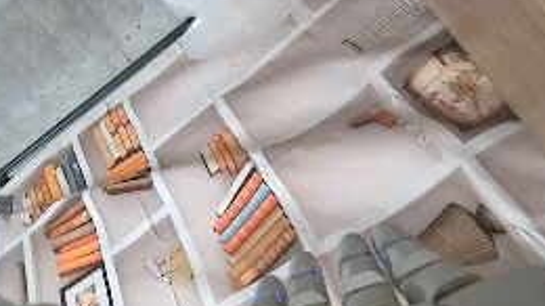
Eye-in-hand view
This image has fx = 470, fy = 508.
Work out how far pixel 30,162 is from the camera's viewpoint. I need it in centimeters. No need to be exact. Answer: Close to 101 cm.
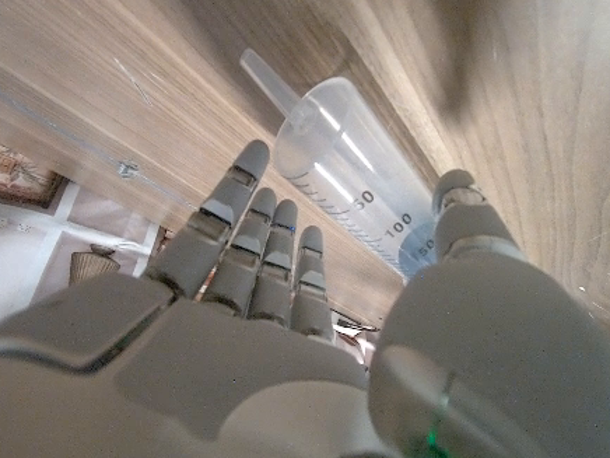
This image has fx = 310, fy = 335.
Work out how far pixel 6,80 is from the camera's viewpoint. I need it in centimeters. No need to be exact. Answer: Close to 28 cm.
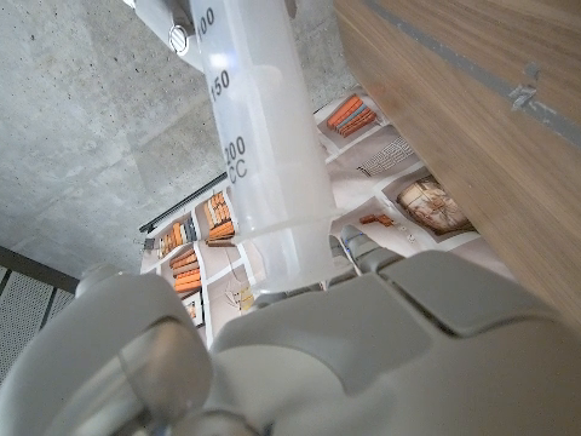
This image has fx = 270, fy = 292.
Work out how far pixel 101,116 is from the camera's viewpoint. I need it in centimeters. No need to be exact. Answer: Close to 80 cm.
